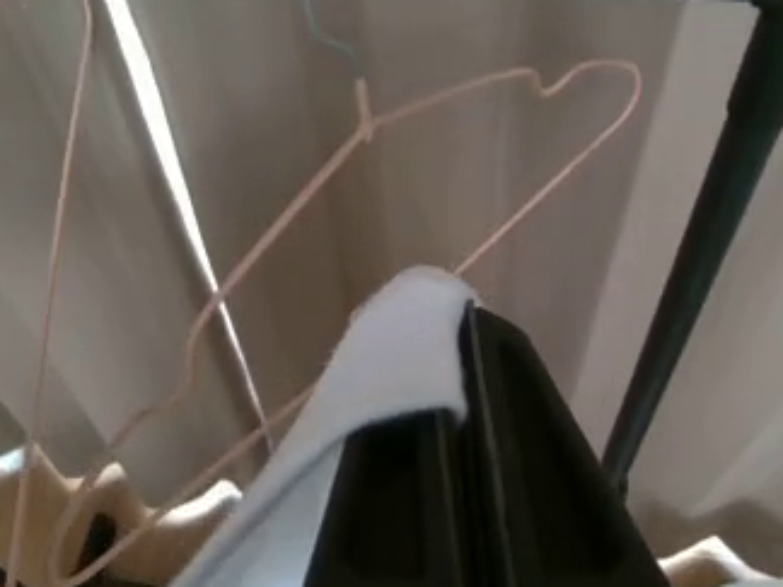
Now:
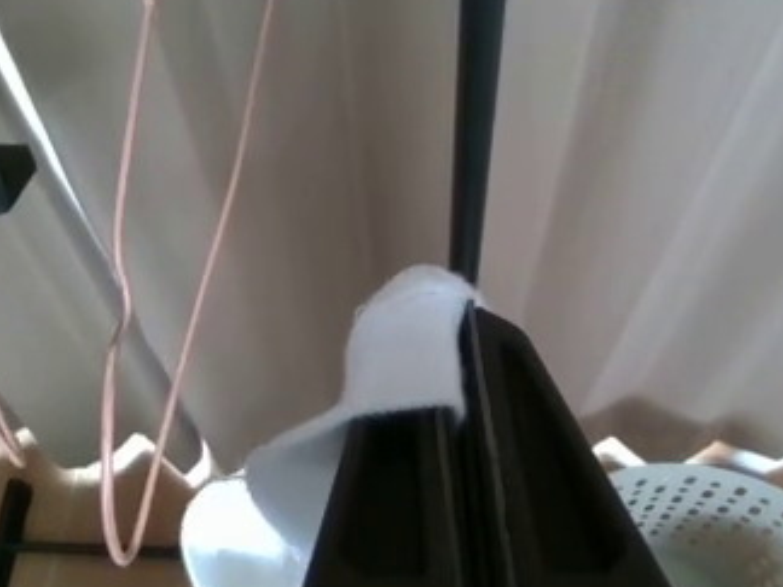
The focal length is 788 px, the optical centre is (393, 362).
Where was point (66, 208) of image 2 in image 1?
[195, 271]
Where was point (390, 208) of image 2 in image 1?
[523, 297]
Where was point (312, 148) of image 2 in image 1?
[454, 234]
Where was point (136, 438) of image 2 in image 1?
[223, 484]
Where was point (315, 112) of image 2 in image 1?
[462, 199]
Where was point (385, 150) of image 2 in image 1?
[529, 241]
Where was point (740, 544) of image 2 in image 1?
out of view
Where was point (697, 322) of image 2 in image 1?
out of view
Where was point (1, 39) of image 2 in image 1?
[158, 109]
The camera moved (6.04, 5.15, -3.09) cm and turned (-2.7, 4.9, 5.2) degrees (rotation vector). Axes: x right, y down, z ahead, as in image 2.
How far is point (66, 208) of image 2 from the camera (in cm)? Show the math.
Same point in image 1: (195, 271)
Lens distortion: small
Without the rotation = (195, 271) rotated by (2.7, -4.9, -5.2) degrees = (111, 252)
Parallax in x = 111 - 66 = 45 px
Pixels from centre = 111 - 393 = -282 px
Depth = (focal length · move right - pixels from centre · move ahead) / parallax = (788 · 6.04 - (-282) · (-3.09)) / 45 = (4759.52 - 871.38) / 45 = 3888.14 / 45 = 86.4 cm
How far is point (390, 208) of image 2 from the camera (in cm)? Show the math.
Same point in image 1: (523, 297)
Lens distortion: small
Without the rotation = (523, 297) rotated by (2.7, -4.9, -5.2) degrees = (447, 252)
Parallax in x = 447 - 390 = 57 px
Pixels from centre = 447 - 393 = 54 px
Depth = (focal length · move right - pixels from centre · move ahead) / parallax = (788 · 6.04 - 54 · (-3.09)) / 57 = (4759.52 - (-166.86)) / 57 = 4926.38 / 57 = 86.4 cm
